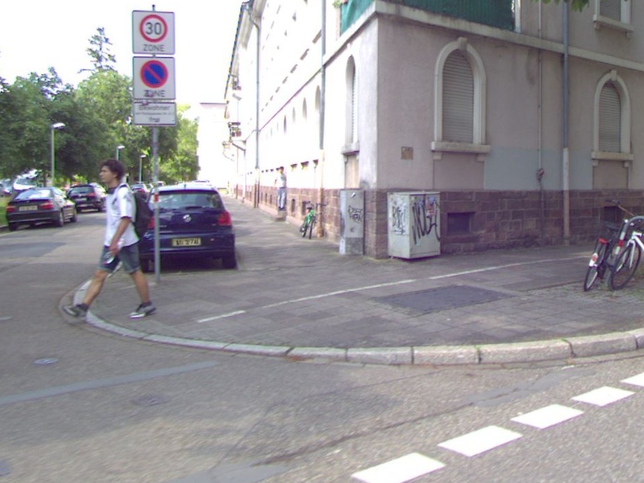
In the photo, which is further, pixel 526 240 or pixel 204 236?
pixel 526 240

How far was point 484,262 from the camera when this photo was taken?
10.8 m

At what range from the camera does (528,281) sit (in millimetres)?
9311

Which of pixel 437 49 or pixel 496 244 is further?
pixel 496 244

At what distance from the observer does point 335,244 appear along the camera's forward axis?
13.6 meters

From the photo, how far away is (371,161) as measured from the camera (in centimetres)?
1162

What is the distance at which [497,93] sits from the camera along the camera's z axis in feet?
41.9

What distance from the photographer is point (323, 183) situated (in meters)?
16.0

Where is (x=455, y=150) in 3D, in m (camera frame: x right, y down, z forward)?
(2.44, -1.58, 12.21)

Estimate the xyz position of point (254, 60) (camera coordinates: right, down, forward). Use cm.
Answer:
(-353, -926, 3598)

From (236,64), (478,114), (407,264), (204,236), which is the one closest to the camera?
(407,264)

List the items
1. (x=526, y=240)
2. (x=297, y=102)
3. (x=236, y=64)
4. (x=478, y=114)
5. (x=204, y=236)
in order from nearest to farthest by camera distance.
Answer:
1. (x=204, y=236)
2. (x=478, y=114)
3. (x=526, y=240)
4. (x=297, y=102)
5. (x=236, y=64)

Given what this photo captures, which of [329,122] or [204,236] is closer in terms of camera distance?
[204,236]

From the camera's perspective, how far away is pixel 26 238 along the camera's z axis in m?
19.5

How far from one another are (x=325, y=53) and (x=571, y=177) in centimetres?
619

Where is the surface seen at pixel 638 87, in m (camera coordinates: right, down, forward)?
(7.70, -3.57, 15.85)

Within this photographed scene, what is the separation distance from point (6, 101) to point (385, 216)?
2791cm

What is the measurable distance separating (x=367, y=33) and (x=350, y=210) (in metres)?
3.04

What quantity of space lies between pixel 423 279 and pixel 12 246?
11.4 m

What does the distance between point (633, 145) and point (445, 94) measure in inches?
257

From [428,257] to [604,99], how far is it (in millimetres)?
7173

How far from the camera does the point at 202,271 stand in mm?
10498

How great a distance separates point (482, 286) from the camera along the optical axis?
875 cm
